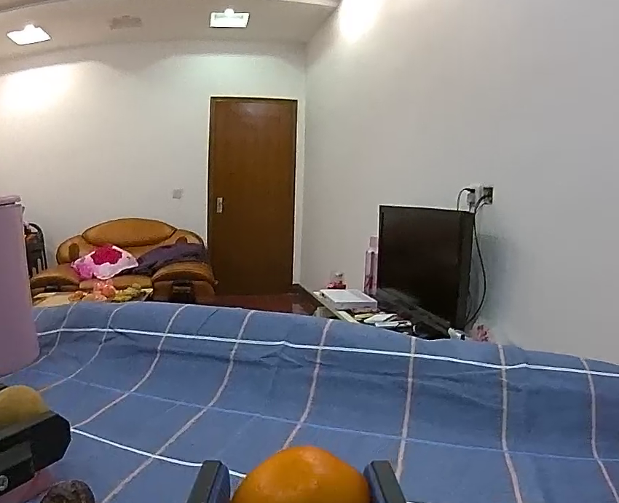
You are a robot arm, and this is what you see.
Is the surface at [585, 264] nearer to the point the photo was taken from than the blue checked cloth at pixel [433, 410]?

no

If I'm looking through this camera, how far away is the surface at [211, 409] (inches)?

From where the picture was taken, the surface at [211, 409] is about 15.0 inches away.

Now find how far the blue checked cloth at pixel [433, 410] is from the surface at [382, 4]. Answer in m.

The vector from the surface at [382, 4] to the blue checked cloth at pixel [433, 410] has a length of 2.879 meters.

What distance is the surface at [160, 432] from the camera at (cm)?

The distance from the camera to the surface at [160, 432] is 33.3 centimeters.

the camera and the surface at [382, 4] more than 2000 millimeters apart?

yes

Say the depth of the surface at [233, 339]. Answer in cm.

The surface at [233, 339] sits 45.5 centimeters from the camera.

